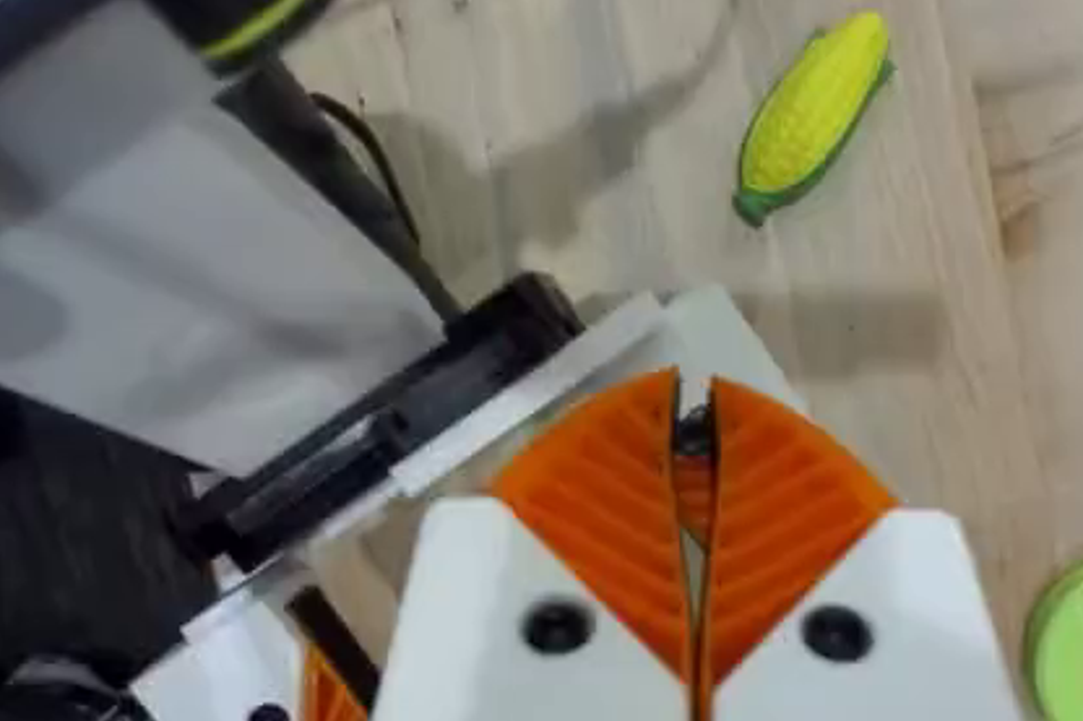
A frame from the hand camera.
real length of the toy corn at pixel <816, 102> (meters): 0.093
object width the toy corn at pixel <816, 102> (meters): 0.036
